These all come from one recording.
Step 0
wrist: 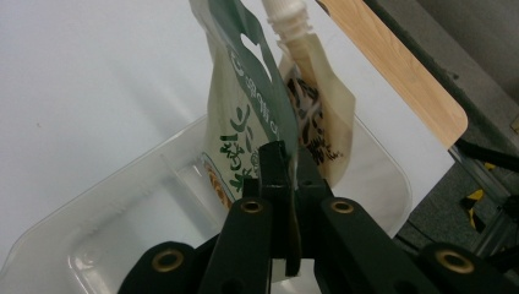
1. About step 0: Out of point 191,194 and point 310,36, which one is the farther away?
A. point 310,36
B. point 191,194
B
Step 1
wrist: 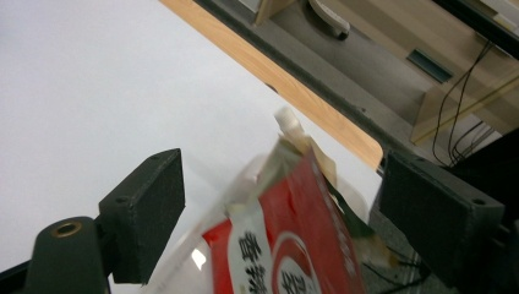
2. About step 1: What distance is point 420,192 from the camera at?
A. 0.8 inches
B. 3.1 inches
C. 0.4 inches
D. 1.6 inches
B
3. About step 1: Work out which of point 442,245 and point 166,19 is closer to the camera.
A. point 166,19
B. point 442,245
B
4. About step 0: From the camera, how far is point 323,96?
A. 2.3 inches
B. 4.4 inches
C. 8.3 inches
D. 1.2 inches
B
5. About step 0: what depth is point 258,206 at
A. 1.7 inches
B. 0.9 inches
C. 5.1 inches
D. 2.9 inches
D
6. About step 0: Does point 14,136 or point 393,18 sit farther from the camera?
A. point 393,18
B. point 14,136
A
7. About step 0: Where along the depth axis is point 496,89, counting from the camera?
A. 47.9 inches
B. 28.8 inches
A
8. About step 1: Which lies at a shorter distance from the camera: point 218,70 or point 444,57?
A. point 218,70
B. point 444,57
A
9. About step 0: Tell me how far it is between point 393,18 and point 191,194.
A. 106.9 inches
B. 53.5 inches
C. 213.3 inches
B
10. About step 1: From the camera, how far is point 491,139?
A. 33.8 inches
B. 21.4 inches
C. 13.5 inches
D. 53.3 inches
D
